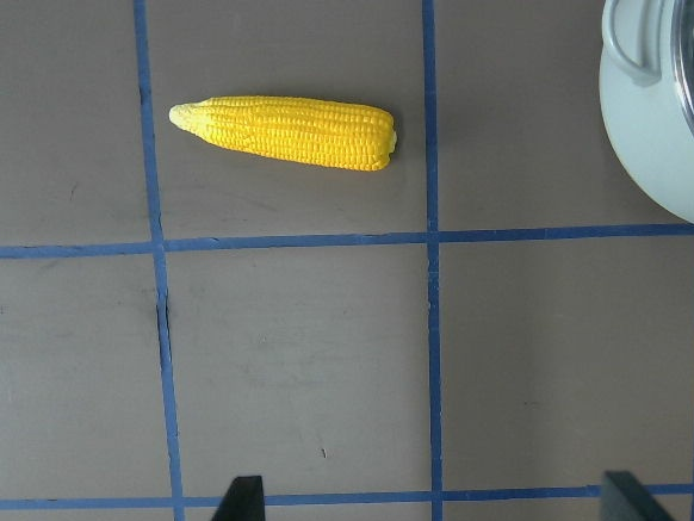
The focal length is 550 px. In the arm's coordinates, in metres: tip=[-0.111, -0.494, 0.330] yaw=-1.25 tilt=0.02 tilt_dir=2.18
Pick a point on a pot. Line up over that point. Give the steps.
Pot: pixel (682, 60)
Spot straight below the gripper: (405, 311)
Error right in the picture ≈ 0.163 m
Error up in the picture ≈ 0.172 m
Picture right, in the arm's axes = (cos(yaw), sin(yaw)) = (cos(-1.25), sin(-1.25)) = (0.315, -0.949)
Picture up, in the arm's axes = (-sin(yaw), cos(yaw)) = (0.949, 0.315)
Move = error right × picture right + error up × picture up = 0.163 × (0.315, -0.949) + 0.172 × (0.949, 0.315) = (0.215, -0.101) m
Target = tip + move = (-0.111, -0.494) + (0.215, -0.101) = (0.104, -0.595) m
Distance to move = √(0.215² + (-0.101)²) = 0.238 m
Lined up already (within 0.02 m)? 0.238 ≥ 0.02, so no
